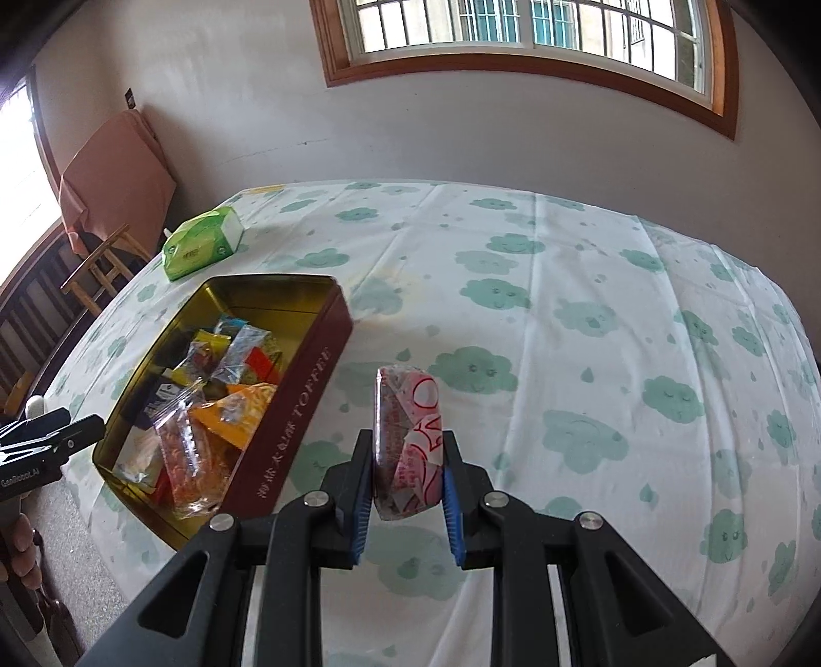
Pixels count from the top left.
<question>Could a parallel gripper set to 1.3 inches close around the pink-and-red snack near (409,462)? Answer yes or no.</question>
<answer>Yes.</answer>
<question>Which has the lower depth value, the pink-and-red snack near (409,462) or the yellow snack near (235,415)?</question>
<answer>The pink-and-red snack.</answer>
